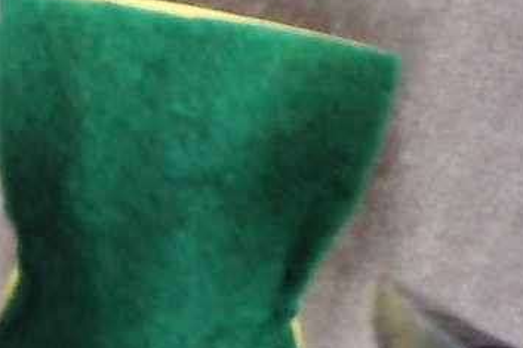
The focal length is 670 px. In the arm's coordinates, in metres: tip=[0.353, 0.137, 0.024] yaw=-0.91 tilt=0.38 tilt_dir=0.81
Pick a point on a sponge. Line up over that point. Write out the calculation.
Sponge: pixel (180, 256)
Spot straight below the gripper: (175, 293)
Offset right in the image ≈ 0.002 m
Offset up in the image ≈ 0.011 m
Image right, in the arm's axes = (cos(yaw), sin(yaw)) = (cos(-0.91), sin(-0.91)) = (0.614, -0.790)
Image up, in the arm's axes = (-sin(yaw), cos(yaw)) = (0.790, 0.614)
Move = offset right · image right + offset up · image up = 0.002 · (0.614, -0.790) + 0.011 · (0.790, 0.614) = (0.010, 0.005) m
Goal = tip + move = (0.353, 0.137) + (0.010, 0.005) = (0.363, 0.142) m
Length of the move = √(0.010² + 0.005²) = 0.011 m
Lined up already (within 0.02 m)? 0.011 < 0.02, so yes
